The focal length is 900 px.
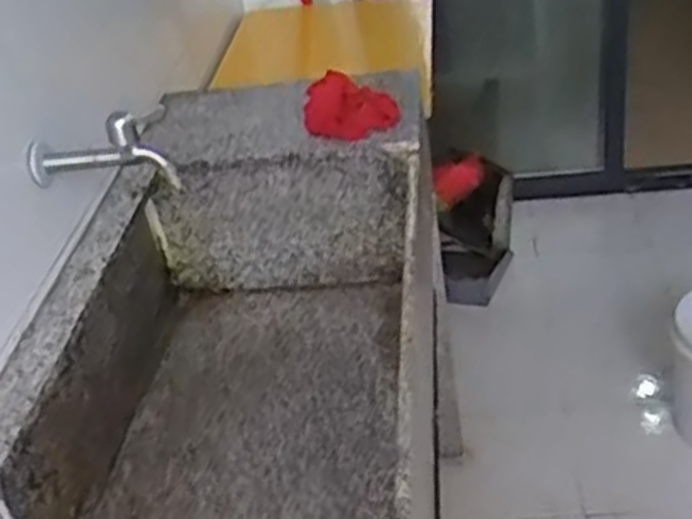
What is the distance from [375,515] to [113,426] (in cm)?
35.5

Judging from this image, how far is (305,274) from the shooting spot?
1308mm

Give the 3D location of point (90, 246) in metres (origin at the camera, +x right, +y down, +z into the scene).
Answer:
(-0.289, -0.014, 1.052)

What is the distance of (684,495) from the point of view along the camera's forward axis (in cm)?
164.8

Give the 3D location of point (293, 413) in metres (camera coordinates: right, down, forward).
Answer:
(-0.063, 0.188, 1.088)

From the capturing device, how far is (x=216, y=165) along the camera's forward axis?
122.0cm

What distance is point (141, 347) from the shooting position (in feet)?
3.936

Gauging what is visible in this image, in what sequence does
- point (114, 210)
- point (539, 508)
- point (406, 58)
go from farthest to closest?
1. point (406, 58)
2. point (539, 508)
3. point (114, 210)

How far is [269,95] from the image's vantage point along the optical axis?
1319 mm

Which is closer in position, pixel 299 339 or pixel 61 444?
pixel 61 444

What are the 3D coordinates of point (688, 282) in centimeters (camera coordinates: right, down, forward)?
(87.4, 5.8, 222.0)

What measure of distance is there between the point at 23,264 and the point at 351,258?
46.1cm

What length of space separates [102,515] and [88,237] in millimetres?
317

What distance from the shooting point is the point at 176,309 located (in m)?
1.336

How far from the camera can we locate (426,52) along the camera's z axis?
190.5 cm

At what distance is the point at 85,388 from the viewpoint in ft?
3.374

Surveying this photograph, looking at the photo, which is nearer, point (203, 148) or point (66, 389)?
point (66, 389)

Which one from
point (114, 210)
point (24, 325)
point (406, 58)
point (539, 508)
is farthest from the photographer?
point (406, 58)

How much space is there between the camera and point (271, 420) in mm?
1076

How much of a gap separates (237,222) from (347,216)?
0.153 m

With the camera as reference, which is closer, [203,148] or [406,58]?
[203,148]

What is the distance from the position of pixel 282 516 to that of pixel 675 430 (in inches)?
42.23

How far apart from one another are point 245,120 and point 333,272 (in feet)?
0.809
